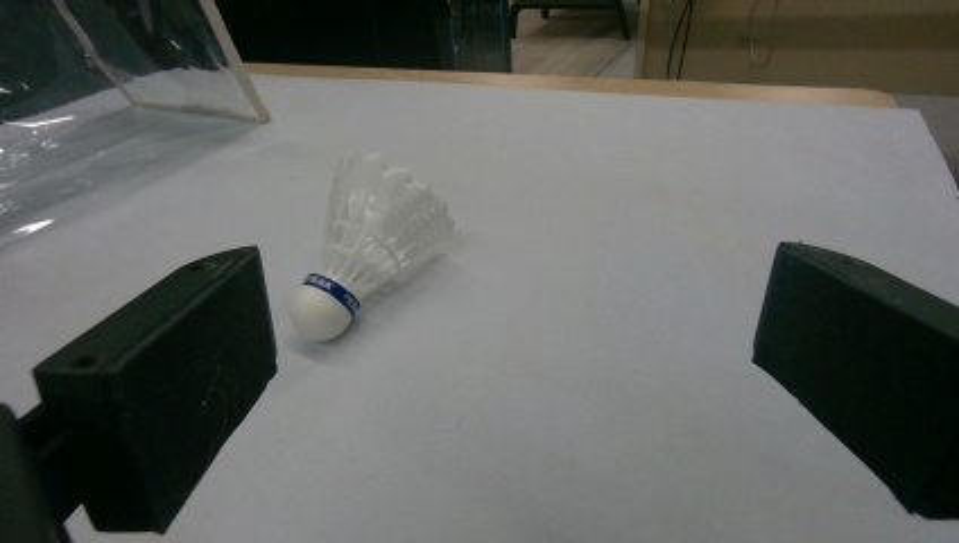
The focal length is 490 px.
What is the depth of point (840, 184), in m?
0.26
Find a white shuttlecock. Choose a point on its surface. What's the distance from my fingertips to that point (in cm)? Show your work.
Where the fingertips would meet: at (517, 299), depth: about 11.2 cm
White shuttlecock: at (387, 218), depth: about 22.6 cm
Forward = object depth - fingertip depth = 22.6 - 11.2 = 11.4 cm
Right of the fingertips: about -5.1 cm
Down from the fingertips: about -3.1 cm
Distance = sqrt(forward^2 + right^2 + down^2) = sqrt(11.4^2 + (-5.1)^2 + (-3.1)^2) = 12.9 cm
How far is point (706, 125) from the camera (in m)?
0.34
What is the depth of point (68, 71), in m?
0.57
